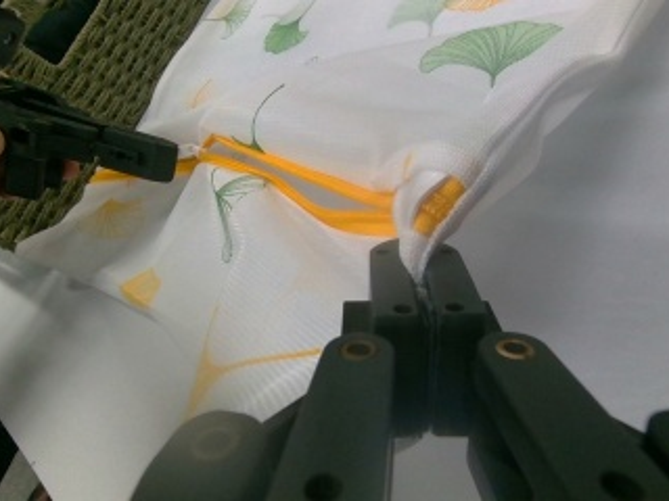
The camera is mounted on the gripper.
camera depth of the spot at (550, 451):
1.9 in.
the spot at (419, 270) depth estimate:
3.9 in.
estimated depth of the spot at (30, 232):
15.4 in.
the spot at (433, 303) distance to camera:
3.3 in.
